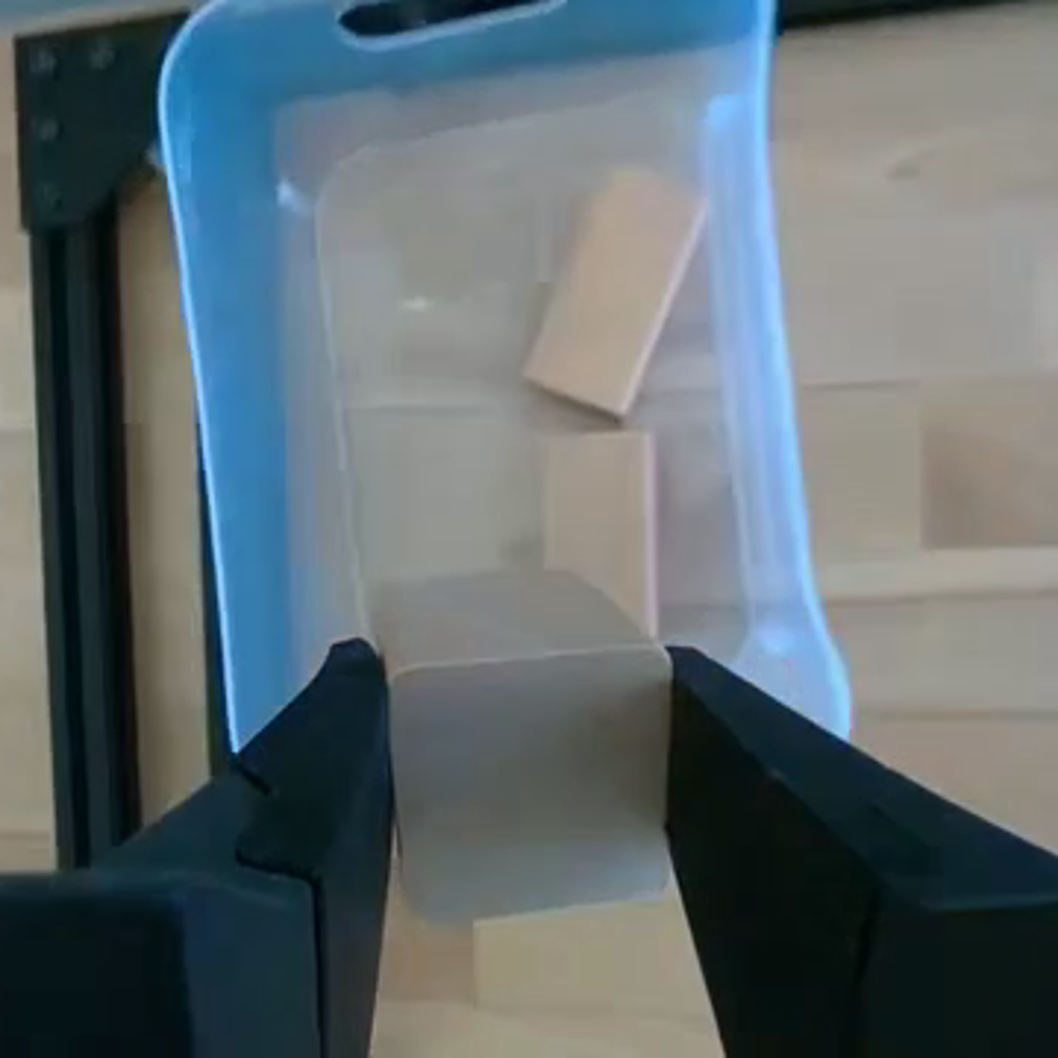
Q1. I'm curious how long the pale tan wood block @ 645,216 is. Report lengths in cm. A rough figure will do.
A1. From one end to the other, the pale tan wood block @ 645,216 is roughly 7 centimetres.

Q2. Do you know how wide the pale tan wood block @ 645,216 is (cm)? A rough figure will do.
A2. Width-wise, the pale tan wood block @ 645,216 comes in at 3 centimetres.

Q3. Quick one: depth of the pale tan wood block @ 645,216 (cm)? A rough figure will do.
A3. Seen from the camera, the pale tan wood block @ 645,216 lies at a depth of 29 centimetres.

